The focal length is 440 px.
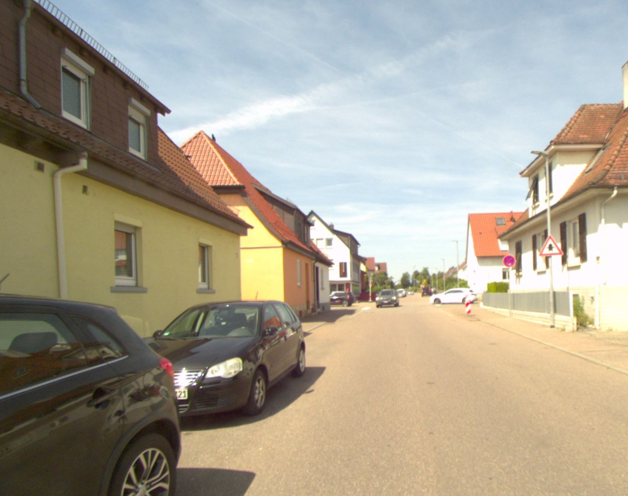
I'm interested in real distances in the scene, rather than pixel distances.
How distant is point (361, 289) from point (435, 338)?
54977mm

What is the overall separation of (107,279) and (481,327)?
13814mm

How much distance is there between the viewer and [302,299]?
24318 mm

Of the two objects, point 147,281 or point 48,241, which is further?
point 147,281

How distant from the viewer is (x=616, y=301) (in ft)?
40.6

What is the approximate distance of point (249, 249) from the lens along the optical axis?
2132 centimetres

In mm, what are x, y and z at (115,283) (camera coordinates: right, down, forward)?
(-3748, 750, 9420)

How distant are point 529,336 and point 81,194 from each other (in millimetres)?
12159

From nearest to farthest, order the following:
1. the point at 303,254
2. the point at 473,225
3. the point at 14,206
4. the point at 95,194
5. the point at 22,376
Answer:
1. the point at 22,376
2. the point at 14,206
3. the point at 95,194
4. the point at 303,254
5. the point at 473,225

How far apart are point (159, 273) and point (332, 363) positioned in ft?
14.2

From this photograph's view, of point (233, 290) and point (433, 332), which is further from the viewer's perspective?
point (433, 332)

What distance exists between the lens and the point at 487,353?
10.2m

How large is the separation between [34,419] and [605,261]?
14.7 meters

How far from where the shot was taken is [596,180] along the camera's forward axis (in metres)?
13.7

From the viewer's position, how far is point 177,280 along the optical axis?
1124 centimetres

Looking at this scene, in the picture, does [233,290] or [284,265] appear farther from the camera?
[284,265]

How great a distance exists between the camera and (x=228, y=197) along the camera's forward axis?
21729mm

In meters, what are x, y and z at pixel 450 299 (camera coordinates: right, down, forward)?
(12.70, 4.64, 38.17)

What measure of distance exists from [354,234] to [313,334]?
43.3 m

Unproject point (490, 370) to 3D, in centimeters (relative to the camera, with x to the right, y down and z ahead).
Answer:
(353, 243, 805)

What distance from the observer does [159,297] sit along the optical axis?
10298mm

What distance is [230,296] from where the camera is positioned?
566 inches

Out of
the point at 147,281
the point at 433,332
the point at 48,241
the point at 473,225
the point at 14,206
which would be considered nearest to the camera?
the point at 14,206
